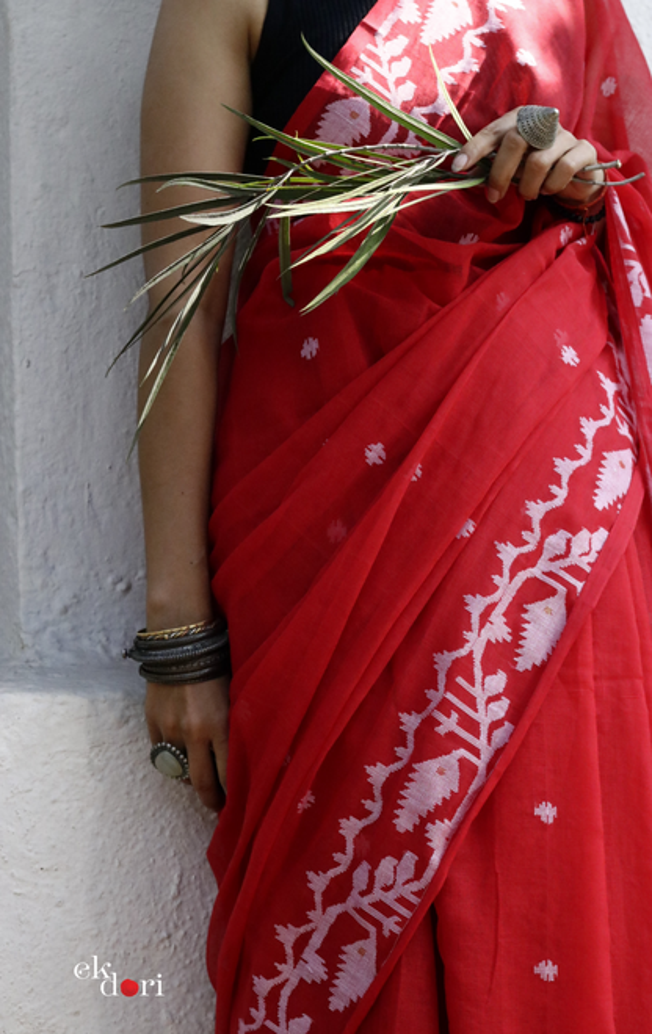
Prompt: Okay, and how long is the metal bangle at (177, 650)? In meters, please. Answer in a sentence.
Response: In real life, the metal bangle at (177, 650) is about 0.066 m long.

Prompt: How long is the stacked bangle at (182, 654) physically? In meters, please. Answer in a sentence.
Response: Tip to tip, the stacked bangle at (182, 654) measures about 0.069 m.

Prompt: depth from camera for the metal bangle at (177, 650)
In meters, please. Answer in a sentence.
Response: The z-distance from the camera to the metal bangle at (177, 650) is 0.917 m.

